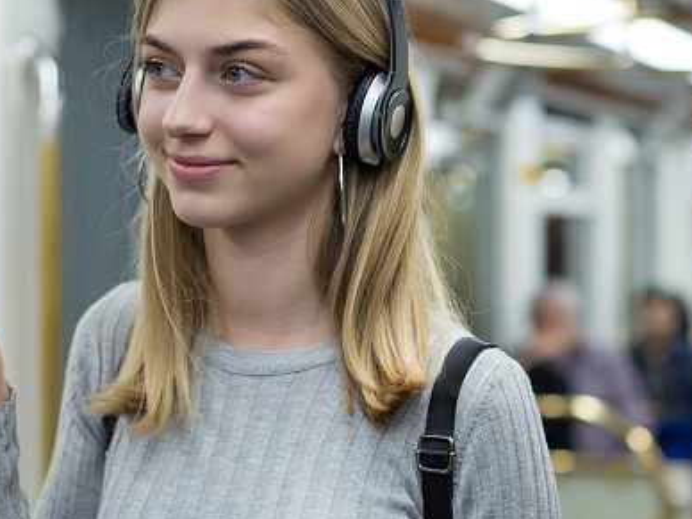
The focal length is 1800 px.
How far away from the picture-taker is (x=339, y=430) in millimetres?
1576

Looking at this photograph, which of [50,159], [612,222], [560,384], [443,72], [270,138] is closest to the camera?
[270,138]

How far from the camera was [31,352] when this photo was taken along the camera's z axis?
138 inches

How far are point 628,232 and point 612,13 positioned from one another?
13.5 feet

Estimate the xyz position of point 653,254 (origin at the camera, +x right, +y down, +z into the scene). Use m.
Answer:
(2.03, -0.03, 11.87)

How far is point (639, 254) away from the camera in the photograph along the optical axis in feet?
38.5

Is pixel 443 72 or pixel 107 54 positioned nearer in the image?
pixel 107 54

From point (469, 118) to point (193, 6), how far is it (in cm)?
780

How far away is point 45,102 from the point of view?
3332mm

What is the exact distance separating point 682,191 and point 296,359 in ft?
34.8

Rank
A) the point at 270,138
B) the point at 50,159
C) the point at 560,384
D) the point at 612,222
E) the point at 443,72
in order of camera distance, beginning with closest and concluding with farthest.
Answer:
the point at 270,138
the point at 50,159
the point at 560,384
the point at 443,72
the point at 612,222

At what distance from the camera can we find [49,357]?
351cm

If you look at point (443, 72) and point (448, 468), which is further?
point (443, 72)

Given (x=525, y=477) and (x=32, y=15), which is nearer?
(x=525, y=477)

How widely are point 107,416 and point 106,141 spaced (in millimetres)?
1956

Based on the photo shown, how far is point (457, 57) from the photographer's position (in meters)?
8.58

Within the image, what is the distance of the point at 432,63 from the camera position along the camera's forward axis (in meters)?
8.52

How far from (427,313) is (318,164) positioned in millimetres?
170

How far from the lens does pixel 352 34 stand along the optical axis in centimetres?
155

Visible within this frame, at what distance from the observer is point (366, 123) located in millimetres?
1525

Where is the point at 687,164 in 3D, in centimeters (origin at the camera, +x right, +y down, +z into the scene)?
(228, -63, 1195)

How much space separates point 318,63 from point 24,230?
1.97 m

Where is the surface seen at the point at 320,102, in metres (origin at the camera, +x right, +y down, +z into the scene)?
(-0.02, -0.13, 1.53)
